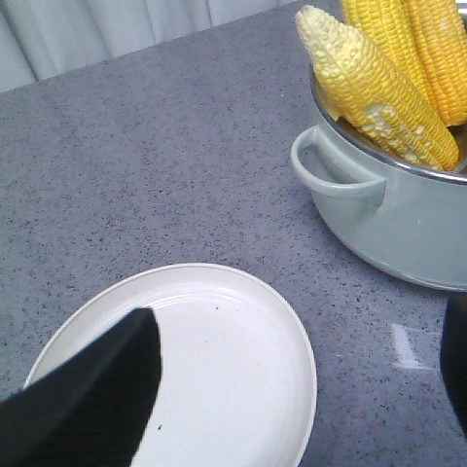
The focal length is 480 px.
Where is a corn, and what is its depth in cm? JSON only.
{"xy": [371, 91], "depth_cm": 30.4}
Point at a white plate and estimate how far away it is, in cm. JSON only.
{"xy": [234, 406], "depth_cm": 33.3}
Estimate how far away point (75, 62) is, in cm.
63.1
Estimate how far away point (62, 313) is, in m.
0.39
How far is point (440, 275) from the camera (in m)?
0.35
